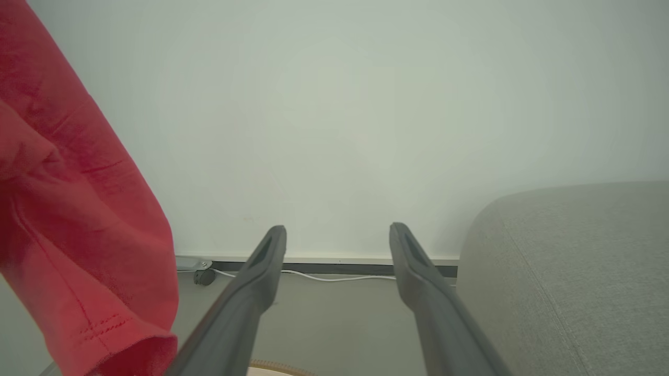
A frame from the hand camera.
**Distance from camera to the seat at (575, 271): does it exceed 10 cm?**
Yes

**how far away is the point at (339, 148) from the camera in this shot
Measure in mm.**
589 mm

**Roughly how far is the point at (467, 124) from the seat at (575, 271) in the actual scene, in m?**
0.341 m

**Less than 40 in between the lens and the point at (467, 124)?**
Yes

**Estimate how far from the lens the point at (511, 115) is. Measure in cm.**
48.4 cm

